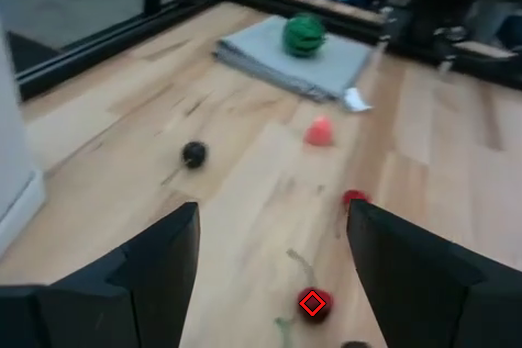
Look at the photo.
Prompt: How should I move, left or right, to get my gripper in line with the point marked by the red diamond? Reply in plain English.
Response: The side of the gripper that the point marked by the red diamond is on is the right.

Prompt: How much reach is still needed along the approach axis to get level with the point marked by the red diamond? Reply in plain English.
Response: For the fingertips to be even with the point marked by the red diamond, the arm must advance 8.6 centimeters.

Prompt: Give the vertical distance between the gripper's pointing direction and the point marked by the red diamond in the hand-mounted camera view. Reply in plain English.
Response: In the wrist camera image, the vertical offset of the point marked by the red diamond from the gripper's pointing line is 11.4 centimeters down.

